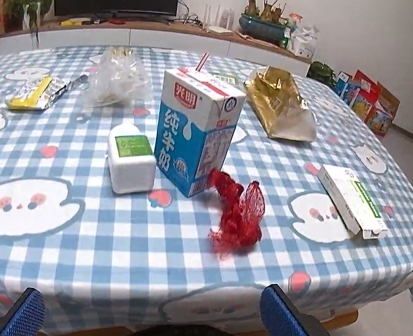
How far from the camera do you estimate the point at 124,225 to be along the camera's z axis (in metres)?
0.22

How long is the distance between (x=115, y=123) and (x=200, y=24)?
58.26 inches

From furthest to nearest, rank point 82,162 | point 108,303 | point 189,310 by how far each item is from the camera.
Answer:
point 82,162
point 189,310
point 108,303

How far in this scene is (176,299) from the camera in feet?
0.63

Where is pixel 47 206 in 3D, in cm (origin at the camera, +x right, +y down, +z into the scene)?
(-14.6, 3.2, 21.5)

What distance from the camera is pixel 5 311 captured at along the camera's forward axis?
170mm

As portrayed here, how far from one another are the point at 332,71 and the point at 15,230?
2.08 metres

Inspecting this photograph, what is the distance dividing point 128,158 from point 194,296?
5.03 inches

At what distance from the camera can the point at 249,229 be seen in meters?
0.23

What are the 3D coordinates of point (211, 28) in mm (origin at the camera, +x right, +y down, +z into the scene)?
(70, -844, 1485)

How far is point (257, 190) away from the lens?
0.870 feet

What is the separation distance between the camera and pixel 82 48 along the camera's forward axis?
0.57 metres

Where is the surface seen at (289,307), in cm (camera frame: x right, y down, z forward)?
(3.3, 4.9, 8.7)

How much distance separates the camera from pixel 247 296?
20.8 centimetres

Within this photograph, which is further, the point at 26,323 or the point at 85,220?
the point at 85,220

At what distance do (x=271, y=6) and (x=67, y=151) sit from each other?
170.6cm

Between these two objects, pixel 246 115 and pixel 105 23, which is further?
pixel 105 23

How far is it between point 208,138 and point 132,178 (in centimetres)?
7.7

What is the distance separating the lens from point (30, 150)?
0.27m

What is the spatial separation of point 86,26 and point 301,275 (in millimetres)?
1534

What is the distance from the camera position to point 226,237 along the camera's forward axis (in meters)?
0.22

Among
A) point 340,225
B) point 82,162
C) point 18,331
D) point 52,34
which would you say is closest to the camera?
point 18,331

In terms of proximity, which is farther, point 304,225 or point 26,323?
point 304,225
